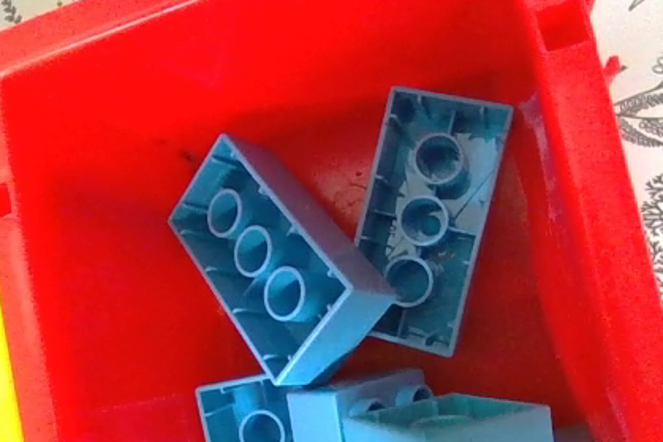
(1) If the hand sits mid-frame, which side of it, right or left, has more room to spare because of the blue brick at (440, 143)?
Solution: Left
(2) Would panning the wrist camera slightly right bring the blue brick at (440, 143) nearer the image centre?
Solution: Yes
